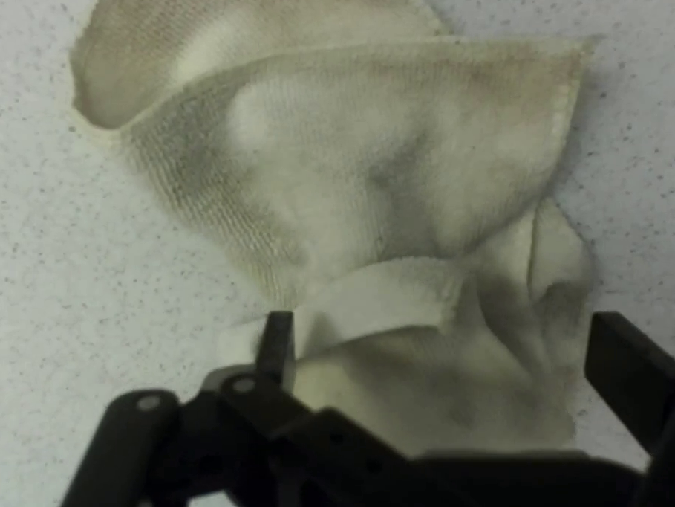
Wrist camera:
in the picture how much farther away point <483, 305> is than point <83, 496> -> 12.7 cm
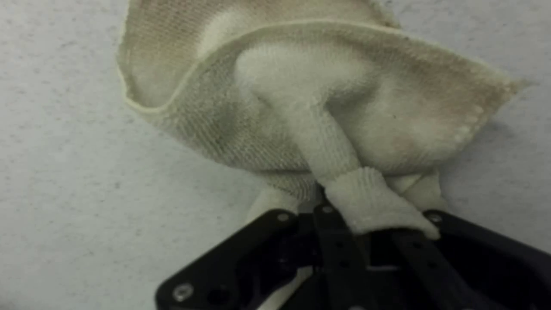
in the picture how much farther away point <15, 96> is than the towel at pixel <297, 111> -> 4.4 cm
